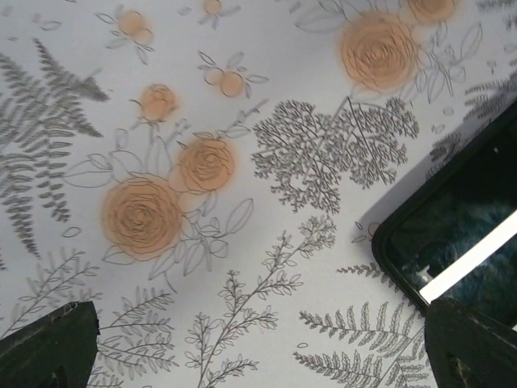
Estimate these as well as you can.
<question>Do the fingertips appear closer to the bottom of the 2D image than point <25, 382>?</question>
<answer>No</answer>
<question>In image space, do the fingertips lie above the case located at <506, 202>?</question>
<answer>No</answer>
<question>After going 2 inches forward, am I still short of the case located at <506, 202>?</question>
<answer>Yes</answer>
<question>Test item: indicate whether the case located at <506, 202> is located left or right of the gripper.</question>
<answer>Right!</answer>
